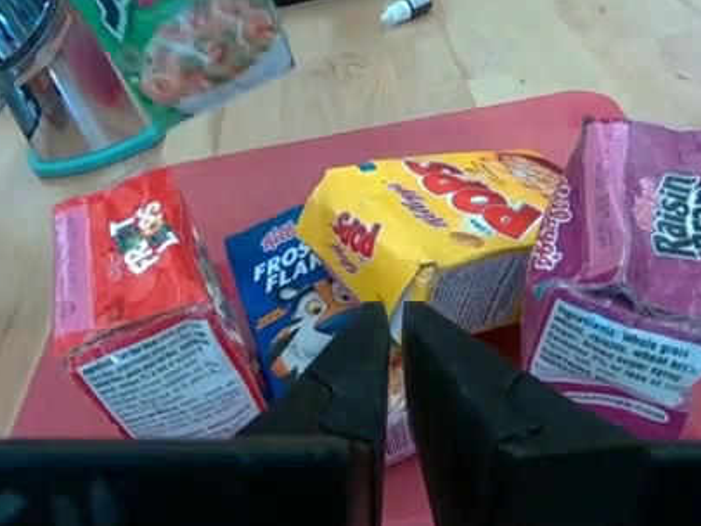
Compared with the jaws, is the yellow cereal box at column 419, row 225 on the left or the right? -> right
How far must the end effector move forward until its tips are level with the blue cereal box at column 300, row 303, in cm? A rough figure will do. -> roughly 12 cm
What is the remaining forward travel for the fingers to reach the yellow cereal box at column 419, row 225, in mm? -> roughly 91 mm
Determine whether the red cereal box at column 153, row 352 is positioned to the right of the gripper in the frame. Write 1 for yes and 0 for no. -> 0
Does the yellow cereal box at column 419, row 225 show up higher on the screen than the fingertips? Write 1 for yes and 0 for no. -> 1
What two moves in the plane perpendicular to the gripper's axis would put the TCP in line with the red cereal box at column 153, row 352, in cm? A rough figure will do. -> left 6 cm / down 3 cm
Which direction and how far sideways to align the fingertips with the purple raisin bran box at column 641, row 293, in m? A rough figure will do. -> right 0.06 m
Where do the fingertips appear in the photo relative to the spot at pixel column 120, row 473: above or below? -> above
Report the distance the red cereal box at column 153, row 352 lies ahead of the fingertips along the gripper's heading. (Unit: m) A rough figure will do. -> roughly 0.03 m
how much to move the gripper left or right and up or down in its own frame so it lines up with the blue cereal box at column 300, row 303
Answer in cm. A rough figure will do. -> left 3 cm / down 6 cm
